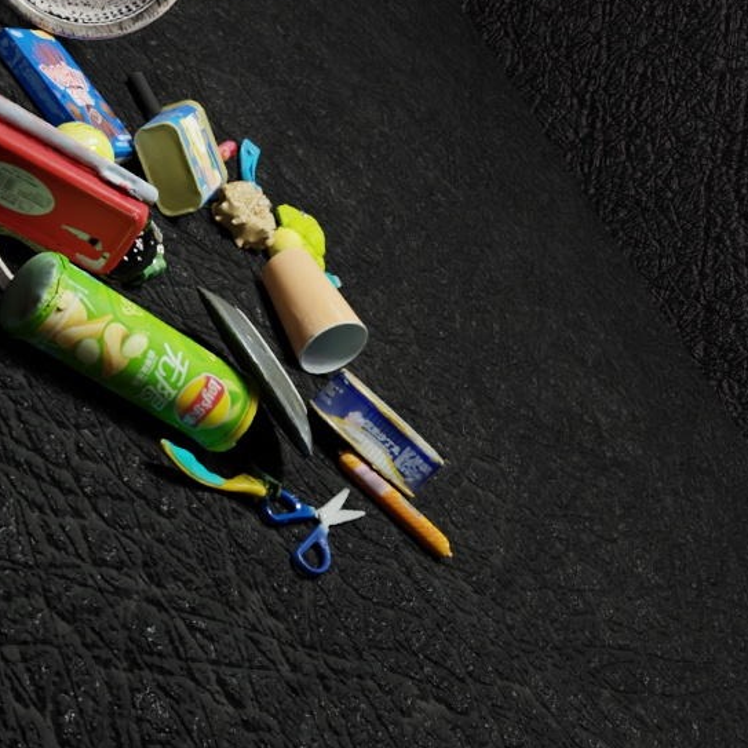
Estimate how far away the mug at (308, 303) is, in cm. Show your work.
Opposite edges: (267, 260), (348, 364)
Real size across the view ≈ 13.8 cm
Size in pixels = √((348 − 267)² + (364 − 260)²) = 132 px
Focal length ≈ 1260 px
Distance from the camera = focal length × real size / size in pixels = 1260 × 13.8 / 132 = 131.7 cm
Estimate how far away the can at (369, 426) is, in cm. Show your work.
Opposite edges: (325, 384), (427, 481)
Real size across the view ≈ 13.9 cm
Size in pixels = √((427 − 325)² + (481 − 384)²) = 141 px
Distance from the camera = focal length × real size / size in pixels = 1260 × 13.9 / 141 = 124.2 cm
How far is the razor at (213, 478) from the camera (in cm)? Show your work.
Opposite edges: (160, 445), (280, 491)
Real size across the view ≈ 10.3 cm
Size in pixels = √((280 − 160)² + (491 − 445)²) = 129 px
Distance from the camera = focal length × real size / size in pixels = 1260 × 10.3 / 129 = 100.6 cm
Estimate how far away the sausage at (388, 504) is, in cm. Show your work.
Opposite edges: (339, 453), (452, 556)
Real size across the view ≈ 15.1 cm
Size in pixels = √((452 − 339)² + (556 − 453)²) = 153 px
Distance from the camera = focal length × real size / size in pixels = 1260 × 15.1 / 153 = 124.4 cm
